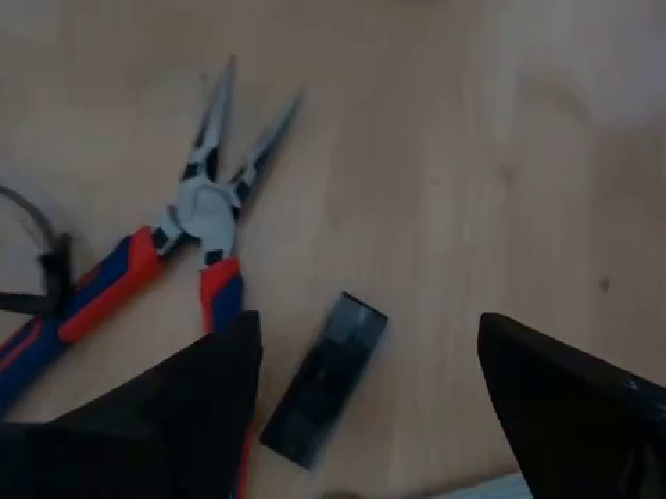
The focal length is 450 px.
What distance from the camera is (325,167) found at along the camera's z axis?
0.204 metres

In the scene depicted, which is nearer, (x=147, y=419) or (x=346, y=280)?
(x=147, y=419)

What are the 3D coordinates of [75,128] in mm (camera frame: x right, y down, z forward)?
(-109, -51, 188)

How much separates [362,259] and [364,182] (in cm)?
3.6

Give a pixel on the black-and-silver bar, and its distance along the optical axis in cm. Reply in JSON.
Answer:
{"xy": [325, 377], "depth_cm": 17.1}

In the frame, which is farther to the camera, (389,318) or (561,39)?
(561,39)

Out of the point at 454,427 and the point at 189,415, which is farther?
the point at 454,427

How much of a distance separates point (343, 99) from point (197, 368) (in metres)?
0.167

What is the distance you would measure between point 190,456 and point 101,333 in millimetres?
126

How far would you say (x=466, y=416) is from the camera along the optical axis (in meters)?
0.191

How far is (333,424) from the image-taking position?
16.8cm

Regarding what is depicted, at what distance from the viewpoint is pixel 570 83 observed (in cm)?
23.8

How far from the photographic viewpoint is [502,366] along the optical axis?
9.3cm

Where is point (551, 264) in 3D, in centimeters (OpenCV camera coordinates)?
(10.3, 0.7, 21.3)

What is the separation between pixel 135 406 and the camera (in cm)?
6.1

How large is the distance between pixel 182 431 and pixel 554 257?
19.8 cm

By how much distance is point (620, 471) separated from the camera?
6.2 cm

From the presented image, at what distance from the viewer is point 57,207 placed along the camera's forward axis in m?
0.180
